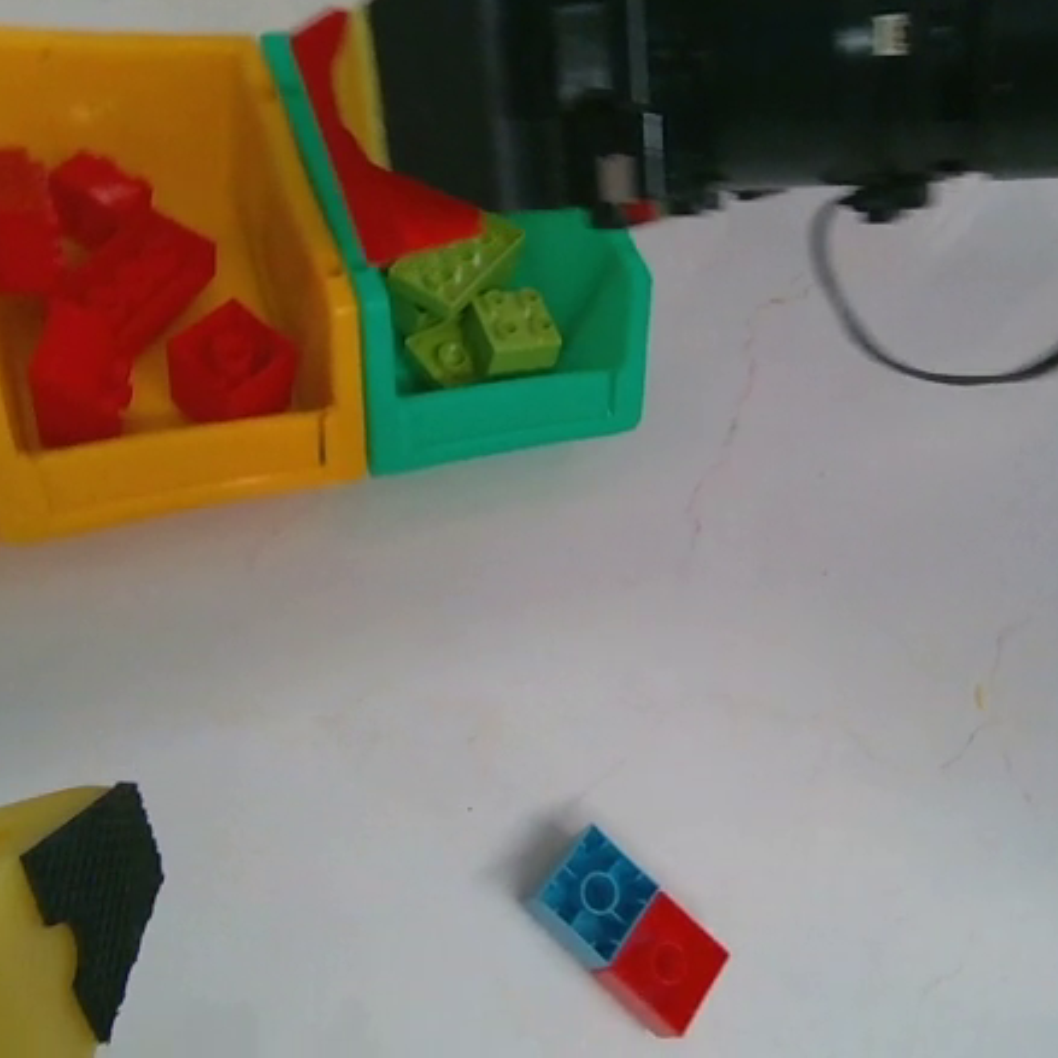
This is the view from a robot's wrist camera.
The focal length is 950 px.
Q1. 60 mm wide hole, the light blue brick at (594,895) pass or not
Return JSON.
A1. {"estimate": true}

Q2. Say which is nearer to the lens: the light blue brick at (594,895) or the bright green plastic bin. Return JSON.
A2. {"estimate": "light blue brick"}

